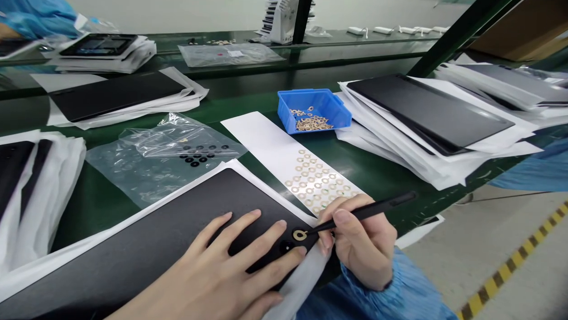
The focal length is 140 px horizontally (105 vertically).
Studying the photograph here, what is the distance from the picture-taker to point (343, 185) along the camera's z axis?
0.821 ft

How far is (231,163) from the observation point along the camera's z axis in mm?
207

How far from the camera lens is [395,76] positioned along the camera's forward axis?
33.0 cm

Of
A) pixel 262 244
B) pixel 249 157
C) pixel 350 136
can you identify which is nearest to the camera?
pixel 262 244

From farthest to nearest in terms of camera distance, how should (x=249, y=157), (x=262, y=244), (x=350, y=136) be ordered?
(x=350, y=136), (x=249, y=157), (x=262, y=244)

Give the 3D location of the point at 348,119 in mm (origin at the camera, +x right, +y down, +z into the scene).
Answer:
(123, -105, 285)

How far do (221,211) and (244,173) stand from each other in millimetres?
70

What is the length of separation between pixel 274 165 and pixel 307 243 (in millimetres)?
153

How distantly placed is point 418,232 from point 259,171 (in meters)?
0.857

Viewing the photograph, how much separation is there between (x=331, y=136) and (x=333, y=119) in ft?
0.161

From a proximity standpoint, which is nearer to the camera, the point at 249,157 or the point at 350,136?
the point at 249,157

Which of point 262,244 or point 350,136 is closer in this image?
point 262,244

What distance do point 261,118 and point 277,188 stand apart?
8.50 inches

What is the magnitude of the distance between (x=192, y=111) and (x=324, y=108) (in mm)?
346

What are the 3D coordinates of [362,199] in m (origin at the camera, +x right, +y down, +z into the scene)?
(0.079, 0.053, 0.150)

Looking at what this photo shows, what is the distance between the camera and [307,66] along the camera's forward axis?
662mm

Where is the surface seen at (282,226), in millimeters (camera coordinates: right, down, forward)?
(-2, 91, 147)

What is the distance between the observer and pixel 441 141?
0.731 ft

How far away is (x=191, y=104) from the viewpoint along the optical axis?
33.3 centimetres

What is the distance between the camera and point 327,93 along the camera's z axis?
1.057 feet

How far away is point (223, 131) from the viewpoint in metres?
0.297

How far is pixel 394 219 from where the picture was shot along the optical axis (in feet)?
0.743
